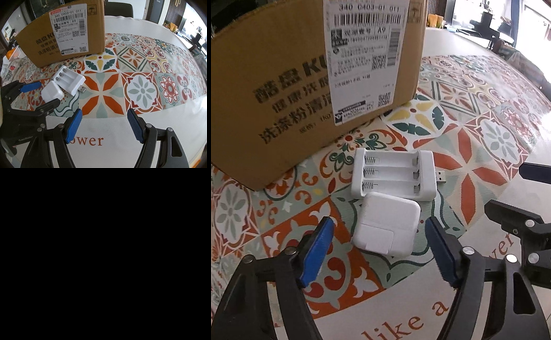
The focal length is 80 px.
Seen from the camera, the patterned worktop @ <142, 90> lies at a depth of 16 cm.
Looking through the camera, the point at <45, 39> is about 12 cm away.
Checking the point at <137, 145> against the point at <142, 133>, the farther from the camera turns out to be the point at <137, 145>.
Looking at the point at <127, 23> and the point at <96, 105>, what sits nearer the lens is the point at <96, 105>.
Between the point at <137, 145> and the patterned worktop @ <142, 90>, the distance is 12 cm.
